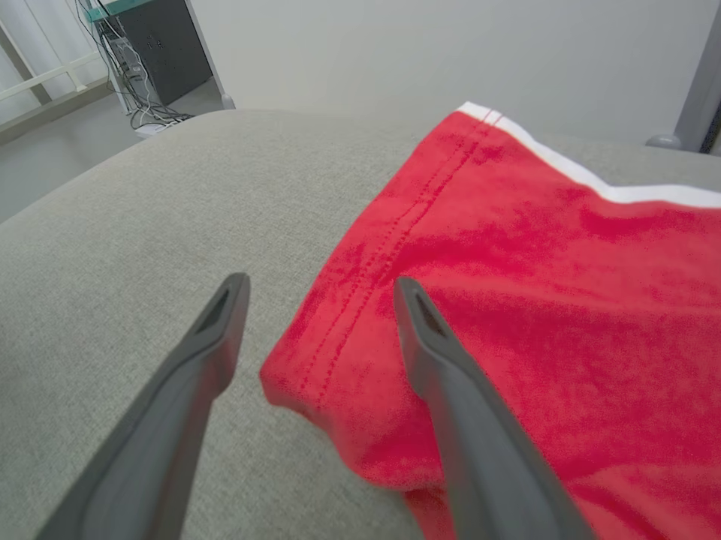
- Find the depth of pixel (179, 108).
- 1818 millimetres
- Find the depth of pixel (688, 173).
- 261 millimetres
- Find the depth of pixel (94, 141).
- 1793 millimetres
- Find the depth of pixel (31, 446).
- 167 millimetres
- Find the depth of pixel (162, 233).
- 275 millimetres
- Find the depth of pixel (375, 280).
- 124 millimetres
